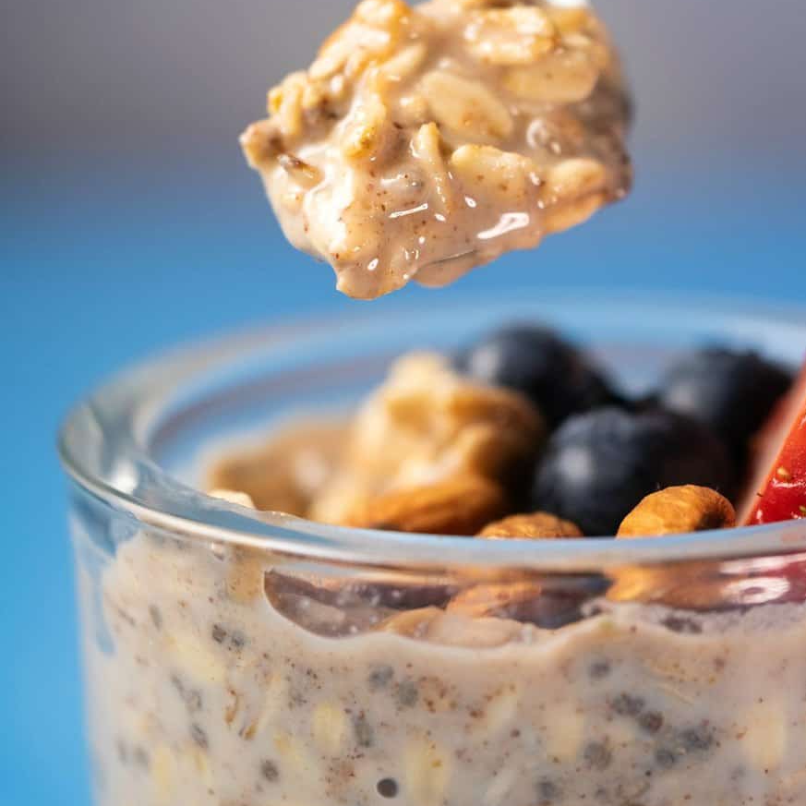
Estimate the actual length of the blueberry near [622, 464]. I'd say 0.017 m.
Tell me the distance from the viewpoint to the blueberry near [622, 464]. 0.220 m.
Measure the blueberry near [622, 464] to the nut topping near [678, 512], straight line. Around 0.022 m, point to point.
